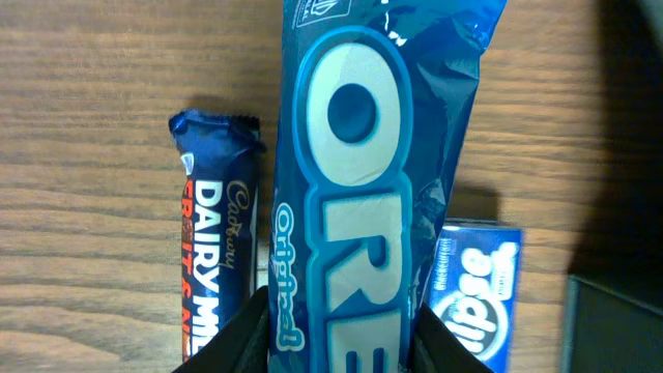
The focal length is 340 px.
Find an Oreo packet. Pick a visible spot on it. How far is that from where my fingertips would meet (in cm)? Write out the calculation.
Where the fingertips would meet: at (330, 305), depth ≈ 9.5 cm
Oreo packet: at (380, 79), depth ≈ 6.5 cm
Forward = object depth − fingertip depth = 6.5 − 9.5 = -3.0 cm
Right of the fingertips ≈ 1.0 cm
Down from the fingertips ≈ -5.4 cm
Total distance = √(forward² + right² + down²) = √((-3.0)² + 1.0² + (-5.4)²) = 6.3 cm
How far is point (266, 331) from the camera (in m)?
0.078
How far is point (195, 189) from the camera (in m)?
0.119
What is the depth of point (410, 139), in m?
0.066
